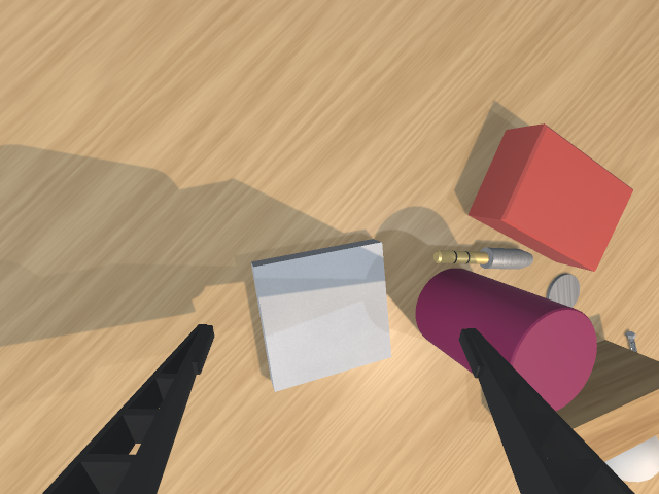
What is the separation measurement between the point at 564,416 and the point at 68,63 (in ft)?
0.843

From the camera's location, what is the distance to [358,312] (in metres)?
0.162

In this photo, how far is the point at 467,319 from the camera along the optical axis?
14.8 centimetres

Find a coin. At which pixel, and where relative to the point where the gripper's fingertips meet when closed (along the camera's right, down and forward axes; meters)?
[564, 289], offset (0.135, -0.008, 0.073)

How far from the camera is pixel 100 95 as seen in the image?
124 millimetres

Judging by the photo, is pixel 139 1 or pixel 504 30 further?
pixel 504 30

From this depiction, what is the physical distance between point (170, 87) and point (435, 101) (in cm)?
11.2

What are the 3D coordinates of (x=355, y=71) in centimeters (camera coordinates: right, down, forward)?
(1.1, -7.4, 15.1)

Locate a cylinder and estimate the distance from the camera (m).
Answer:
(512,329), 0.129 m

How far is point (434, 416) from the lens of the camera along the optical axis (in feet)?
0.655

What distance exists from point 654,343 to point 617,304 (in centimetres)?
5.6

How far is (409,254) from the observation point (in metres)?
0.176

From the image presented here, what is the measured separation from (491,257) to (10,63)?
0.205m

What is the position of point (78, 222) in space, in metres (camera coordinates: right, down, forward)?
(-0.090, -0.009, 0.129)

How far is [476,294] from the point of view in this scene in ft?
0.502

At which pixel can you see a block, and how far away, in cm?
[551,197], 16.6 cm

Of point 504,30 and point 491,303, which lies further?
point 504,30

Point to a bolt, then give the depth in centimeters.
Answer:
(631, 340), 23.8 centimeters

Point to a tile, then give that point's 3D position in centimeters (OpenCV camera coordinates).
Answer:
(322, 311), at (-0.3, 2.8, 15.6)

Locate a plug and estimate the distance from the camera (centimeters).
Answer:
(487, 257), 18.0 centimeters

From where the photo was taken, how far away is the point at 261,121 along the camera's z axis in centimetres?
14.3

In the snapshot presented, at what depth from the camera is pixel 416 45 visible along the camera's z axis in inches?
6.19

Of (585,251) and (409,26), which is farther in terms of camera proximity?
(585,251)
